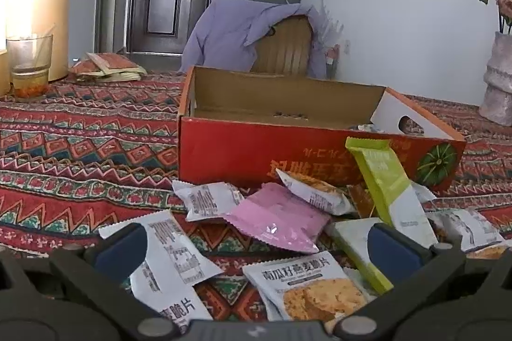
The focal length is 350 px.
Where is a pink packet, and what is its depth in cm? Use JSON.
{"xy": [273, 215], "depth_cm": 25.7}
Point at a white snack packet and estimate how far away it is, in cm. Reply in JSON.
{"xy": [208, 201], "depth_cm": 28.2}
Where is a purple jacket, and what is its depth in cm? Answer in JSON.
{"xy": [223, 37], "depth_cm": 127.4}
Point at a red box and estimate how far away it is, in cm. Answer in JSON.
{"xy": [244, 125], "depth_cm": 31.2}
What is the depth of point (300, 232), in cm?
25.2
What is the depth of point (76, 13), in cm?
253.0
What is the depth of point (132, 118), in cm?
47.3
